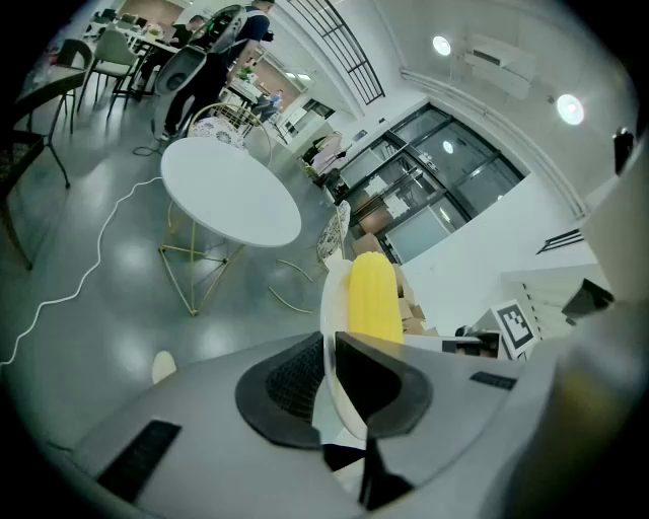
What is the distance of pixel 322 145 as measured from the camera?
3.921 metres

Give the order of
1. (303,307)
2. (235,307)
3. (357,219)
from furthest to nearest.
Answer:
(357,219)
(303,307)
(235,307)

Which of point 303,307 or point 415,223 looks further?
point 415,223

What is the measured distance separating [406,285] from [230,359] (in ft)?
9.341

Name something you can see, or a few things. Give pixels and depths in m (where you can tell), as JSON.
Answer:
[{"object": "plate", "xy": [331, 304]}, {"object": "corn", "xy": [372, 296], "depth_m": 0.135}, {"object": "table", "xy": [230, 190], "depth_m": 0.372}]

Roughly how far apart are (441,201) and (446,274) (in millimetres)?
1787

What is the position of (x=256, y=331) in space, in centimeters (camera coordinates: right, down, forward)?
(-42.4, 45.0, 82.6)

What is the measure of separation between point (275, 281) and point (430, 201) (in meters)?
3.855

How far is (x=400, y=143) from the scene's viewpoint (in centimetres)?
360.5

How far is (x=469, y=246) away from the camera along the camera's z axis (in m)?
2.376

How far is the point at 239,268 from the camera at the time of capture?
38.82 inches

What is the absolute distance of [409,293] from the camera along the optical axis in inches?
95.75

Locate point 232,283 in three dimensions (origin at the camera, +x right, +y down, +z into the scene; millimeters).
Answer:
(-596, 164, 882)

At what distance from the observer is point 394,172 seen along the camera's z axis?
371.1 cm

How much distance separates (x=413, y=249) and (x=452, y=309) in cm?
155.7

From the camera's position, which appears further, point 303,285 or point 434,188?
point 434,188

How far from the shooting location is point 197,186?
0.278 meters

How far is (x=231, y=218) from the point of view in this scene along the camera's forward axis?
32.2cm
